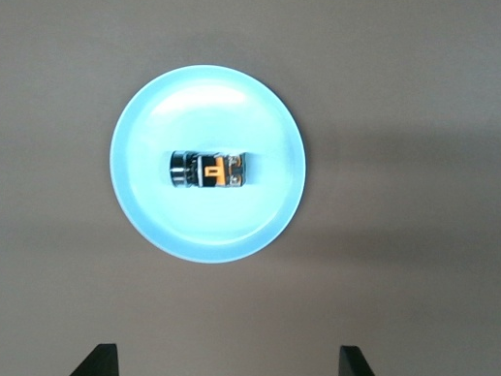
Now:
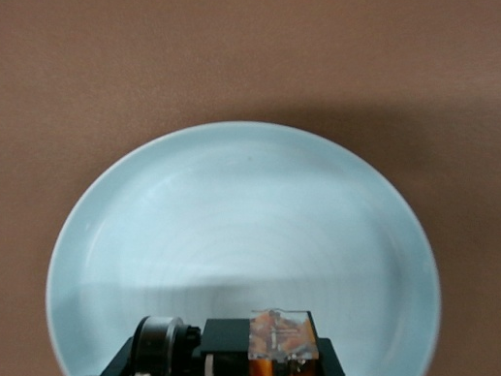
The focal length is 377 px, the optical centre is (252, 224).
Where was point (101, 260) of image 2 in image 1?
[138, 135]
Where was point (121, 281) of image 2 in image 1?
[147, 148]
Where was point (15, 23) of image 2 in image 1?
[105, 10]
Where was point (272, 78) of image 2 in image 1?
[230, 45]
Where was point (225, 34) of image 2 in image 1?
[208, 21]
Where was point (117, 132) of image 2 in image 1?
[151, 69]
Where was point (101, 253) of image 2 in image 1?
[138, 132]
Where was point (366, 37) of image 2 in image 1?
[278, 27]
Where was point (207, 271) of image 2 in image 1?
[192, 146]
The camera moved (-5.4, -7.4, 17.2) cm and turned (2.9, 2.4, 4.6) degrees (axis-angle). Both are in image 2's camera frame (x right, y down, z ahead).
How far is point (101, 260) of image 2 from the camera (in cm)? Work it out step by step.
Match in image 1: (138, 135)
Lens distortion: small
With the camera's turn undone = (138, 135) rotated by (-2.9, -2.4, -4.6) degrees = (116, 164)
Disparity in y = 164 - 260 = -96 px
Pixels from centre = 164 - 224 = -60 px
Depth = (focal length * move down - pixels from centre * move ahead) / disparity = (377 * (-7.4) - (-60) * 17.2) / (-96) = (-2789.8 - (-1032)) / (-96) = -1757.8 / (-96) = 18.3 cm
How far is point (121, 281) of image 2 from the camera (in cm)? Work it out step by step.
Match in image 1: (147, 148)
Lens distortion: small
With the camera's turn undone = (147, 148) rotated by (-2.9, -2.4, -4.6) degrees = (126, 176)
Disparity in y = 176 - 281 = -105 px
Pixels from centre = 176 - 224 = -48 px
Depth = (focal length * move down - pixels from centre * move ahead) / disparity = (377 * (-7.4) - (-48) * 17.2) / (-105) = (-2789.8 - (-825.6)) / (-105) = -1964.2 / (-105) = 18.7 cm
